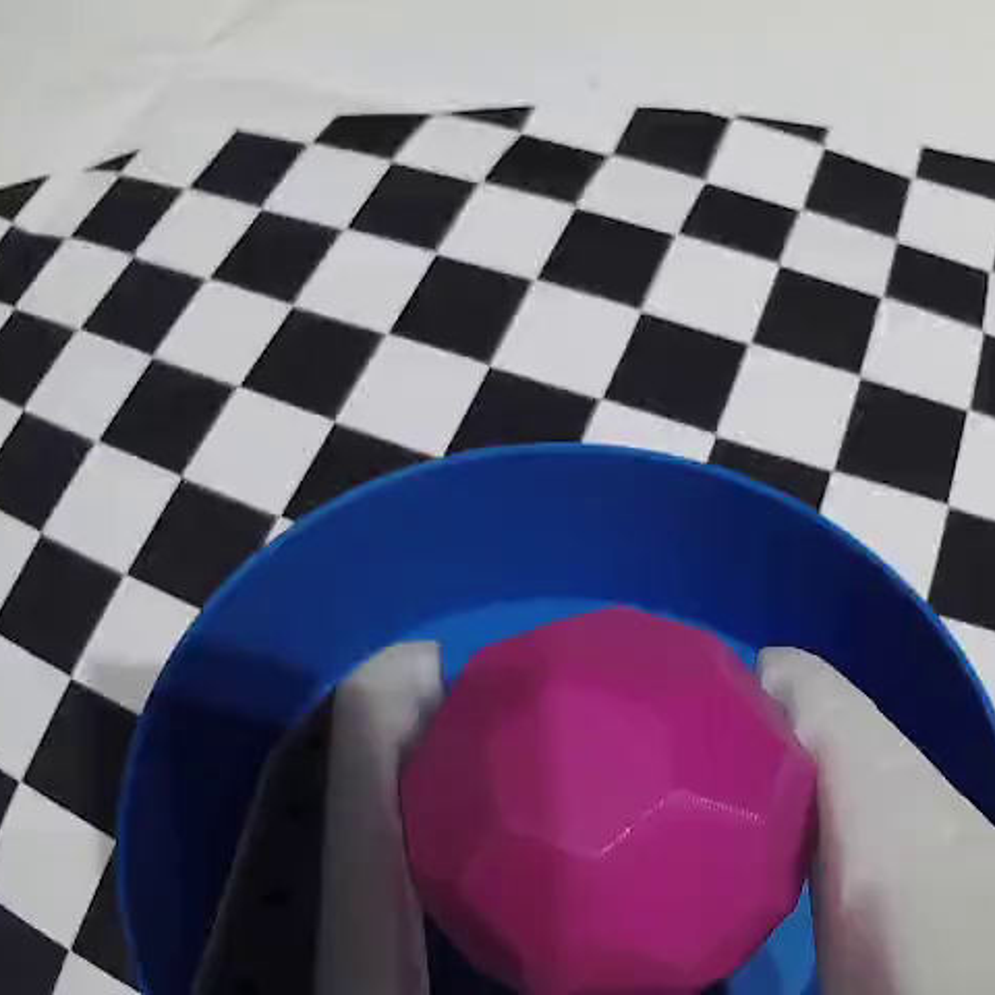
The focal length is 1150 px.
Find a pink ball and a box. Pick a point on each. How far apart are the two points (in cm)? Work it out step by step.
Pink ball: pixel (610, 817), depth ~ 8.1 cm
Box: pixel (562, 498), depth ~ 14.8 cm
Offset in the image plane ~ 2.5 cm
Depth offset = 14.8 - 8.1 = 6.7 cm
Distance = sqrt(offset in the image plane**2 + depth offset**2) = sqrt(2.5**2 + 6.7**2) = 7.2 cm
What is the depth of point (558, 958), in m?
0.08
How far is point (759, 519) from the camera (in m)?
0.14
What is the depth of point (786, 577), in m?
0.15
